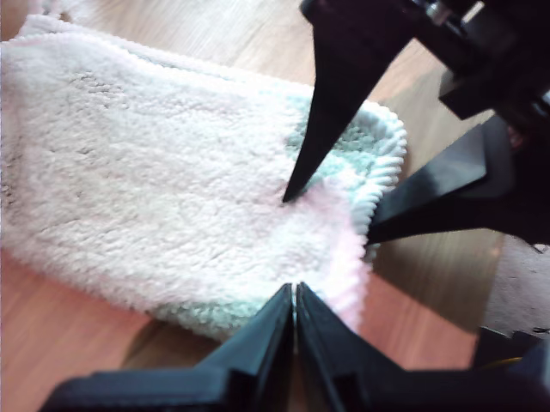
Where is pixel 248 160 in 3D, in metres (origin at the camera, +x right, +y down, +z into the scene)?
(-0.016, -0.025, 0.194)

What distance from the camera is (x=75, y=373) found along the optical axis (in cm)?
15.5

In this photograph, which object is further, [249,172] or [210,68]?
[210,68]

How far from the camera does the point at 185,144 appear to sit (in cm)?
20.3

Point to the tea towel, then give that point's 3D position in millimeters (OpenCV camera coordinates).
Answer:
(155, 172), at (-63, -19, 195)

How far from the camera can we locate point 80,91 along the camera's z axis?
219 millimetres

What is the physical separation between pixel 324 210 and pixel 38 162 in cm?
14.7

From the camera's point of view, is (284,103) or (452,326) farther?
(284,103)

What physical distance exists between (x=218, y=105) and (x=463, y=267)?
0.147m

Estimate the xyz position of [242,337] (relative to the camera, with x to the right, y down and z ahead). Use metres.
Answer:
(-0.009, 0.031, 0.093)

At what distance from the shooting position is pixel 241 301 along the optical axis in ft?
0.513

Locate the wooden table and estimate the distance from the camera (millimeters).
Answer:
(430,283), 165 millimeters

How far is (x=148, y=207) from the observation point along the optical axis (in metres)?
0.185

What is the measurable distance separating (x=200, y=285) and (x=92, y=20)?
0.784ft

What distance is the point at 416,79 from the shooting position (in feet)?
0.760

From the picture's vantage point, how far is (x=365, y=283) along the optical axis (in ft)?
0.525

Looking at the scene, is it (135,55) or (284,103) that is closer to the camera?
(284,103)

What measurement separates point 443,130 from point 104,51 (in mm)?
199

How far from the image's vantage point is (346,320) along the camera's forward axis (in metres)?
0.146
